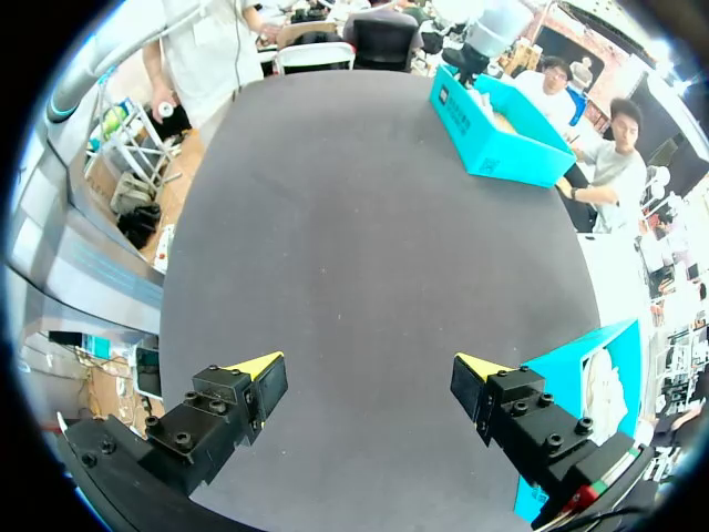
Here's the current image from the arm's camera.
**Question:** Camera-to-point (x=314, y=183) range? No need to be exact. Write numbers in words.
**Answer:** four hundred fifteen millimetres

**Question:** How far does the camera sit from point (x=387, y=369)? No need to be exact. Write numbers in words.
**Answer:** three hundred fourteen millimetres

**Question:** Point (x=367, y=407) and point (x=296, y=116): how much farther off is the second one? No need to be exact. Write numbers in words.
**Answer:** two hundred two millimetres

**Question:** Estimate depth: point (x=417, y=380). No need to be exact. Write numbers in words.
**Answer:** three hundred eleven millimetres

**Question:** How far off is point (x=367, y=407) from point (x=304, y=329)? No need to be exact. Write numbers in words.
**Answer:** one hundred forty-five millimetres

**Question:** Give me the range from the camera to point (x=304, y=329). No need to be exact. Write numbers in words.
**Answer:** three hundred twenty-four millimetres

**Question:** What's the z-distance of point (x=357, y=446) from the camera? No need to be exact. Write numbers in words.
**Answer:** two hundred seventy millimetres

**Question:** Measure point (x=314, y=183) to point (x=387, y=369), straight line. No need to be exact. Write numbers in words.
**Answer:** three hundred fifty-one millimetres

